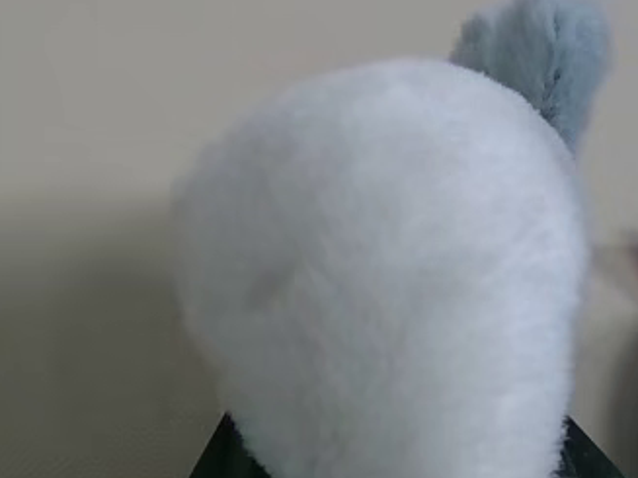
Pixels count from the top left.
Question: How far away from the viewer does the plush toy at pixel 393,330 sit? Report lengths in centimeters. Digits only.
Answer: 5.9

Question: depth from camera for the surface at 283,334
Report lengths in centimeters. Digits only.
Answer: 6.4

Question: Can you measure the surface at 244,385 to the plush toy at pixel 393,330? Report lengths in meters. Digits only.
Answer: 0.016

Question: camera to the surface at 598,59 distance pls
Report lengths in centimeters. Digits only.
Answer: 9.7

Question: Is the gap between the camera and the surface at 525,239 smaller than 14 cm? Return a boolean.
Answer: True

